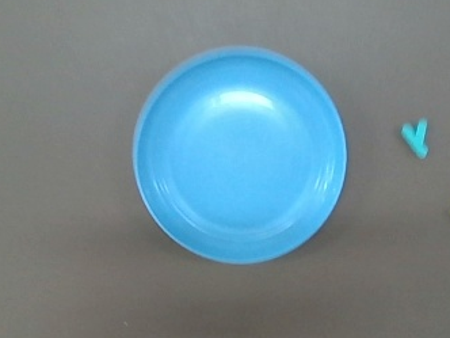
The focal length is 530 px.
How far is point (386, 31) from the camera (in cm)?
48.0
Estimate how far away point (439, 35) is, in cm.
47.9
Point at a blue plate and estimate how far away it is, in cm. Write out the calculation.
Position in the image: (240, 147)
Endpoints: (239, 48), (239, 262)
Apparent size = 262 − 48 = 214 px
Physical size ≈ 19.8 cm
Distance from the camera = focal length × physical size / apparent size = 530 × 19.8 / 214 = 49.0 cm
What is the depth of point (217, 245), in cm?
51.7
